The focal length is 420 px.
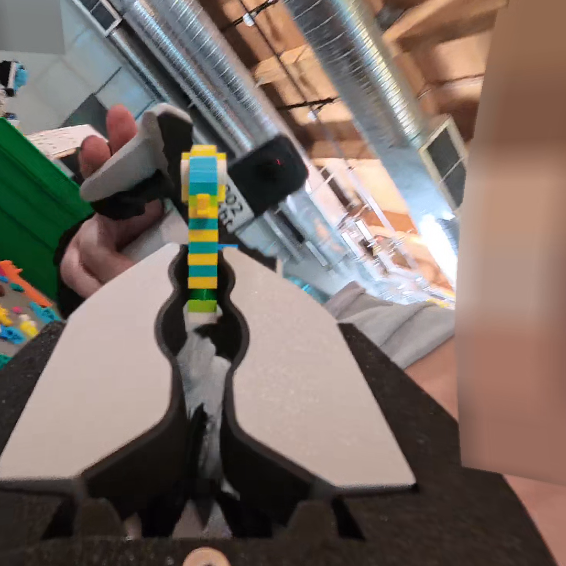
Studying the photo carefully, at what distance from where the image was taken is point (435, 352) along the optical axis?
0.375 meters

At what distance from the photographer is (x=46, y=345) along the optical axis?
80 mm

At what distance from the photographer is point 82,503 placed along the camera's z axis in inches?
2.20

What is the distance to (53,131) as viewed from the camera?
2.329 meters

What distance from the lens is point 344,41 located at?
2761mm

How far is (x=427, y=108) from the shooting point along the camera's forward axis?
410.2cm

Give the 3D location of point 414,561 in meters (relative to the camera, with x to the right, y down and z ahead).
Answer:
(0.016, 0.036, 0.059)

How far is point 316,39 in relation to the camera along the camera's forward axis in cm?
286.6

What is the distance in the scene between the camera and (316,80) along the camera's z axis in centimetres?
475.3

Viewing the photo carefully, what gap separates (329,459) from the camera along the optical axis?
69 mm

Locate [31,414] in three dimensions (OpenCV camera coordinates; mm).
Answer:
(-43, 23, 66)
